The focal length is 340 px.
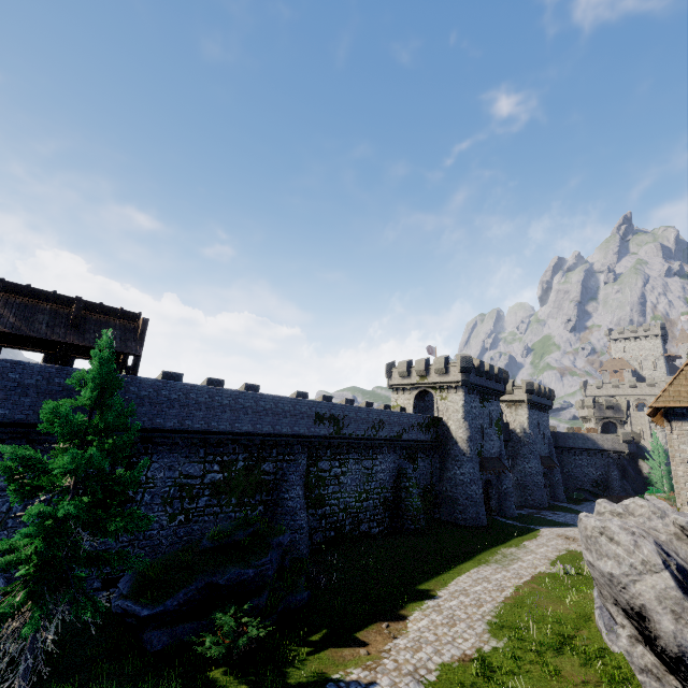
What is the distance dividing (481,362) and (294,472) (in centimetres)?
2501

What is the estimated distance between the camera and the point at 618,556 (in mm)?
10328

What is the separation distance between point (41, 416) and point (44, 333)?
818 cm

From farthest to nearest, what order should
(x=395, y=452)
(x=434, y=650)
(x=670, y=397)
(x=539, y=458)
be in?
(x=539, y=458) > (x=395, y=452) > (x=670, y=397) > (x=434, y=650)

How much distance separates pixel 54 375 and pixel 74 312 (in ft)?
11.0

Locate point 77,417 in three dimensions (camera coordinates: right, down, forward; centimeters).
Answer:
(-758, 210, 980)

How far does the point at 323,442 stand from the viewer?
26328 mm

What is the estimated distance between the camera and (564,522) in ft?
123

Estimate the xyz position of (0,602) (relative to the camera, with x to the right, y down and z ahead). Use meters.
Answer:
(-8.42, 6.34, 8.44)

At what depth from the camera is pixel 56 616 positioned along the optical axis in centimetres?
931

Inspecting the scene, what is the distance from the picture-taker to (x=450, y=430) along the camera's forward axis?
37.1 m

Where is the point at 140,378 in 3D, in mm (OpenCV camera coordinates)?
(-10567, 1812, 17844)

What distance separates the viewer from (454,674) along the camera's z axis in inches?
486

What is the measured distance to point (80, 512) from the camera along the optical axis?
8.90 meters

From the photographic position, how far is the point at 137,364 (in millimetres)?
18594

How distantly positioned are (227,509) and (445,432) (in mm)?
24865

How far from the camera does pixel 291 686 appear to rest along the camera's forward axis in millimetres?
11133

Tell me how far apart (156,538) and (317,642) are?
32.1ft

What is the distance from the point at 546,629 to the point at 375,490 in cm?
1618

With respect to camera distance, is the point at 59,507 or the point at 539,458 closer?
the point at 59,507

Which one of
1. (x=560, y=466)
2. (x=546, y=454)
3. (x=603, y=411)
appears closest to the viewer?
(x=546, y=454)

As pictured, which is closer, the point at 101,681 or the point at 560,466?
the point at 101,681

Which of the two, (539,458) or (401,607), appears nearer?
(401,607)
